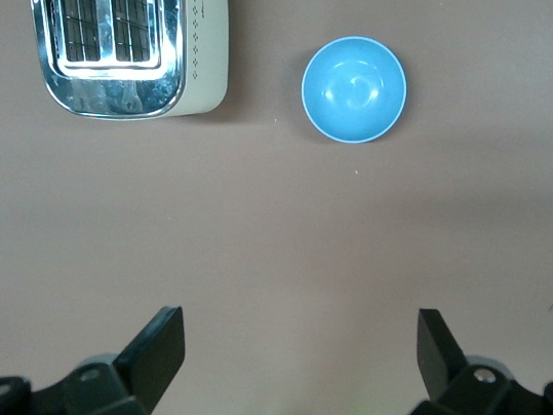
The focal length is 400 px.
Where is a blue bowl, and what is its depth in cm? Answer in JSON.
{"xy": [355, 82], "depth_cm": 54.9}
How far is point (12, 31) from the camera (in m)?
0.576
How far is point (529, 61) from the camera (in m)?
0.548
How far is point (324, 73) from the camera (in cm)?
54.4
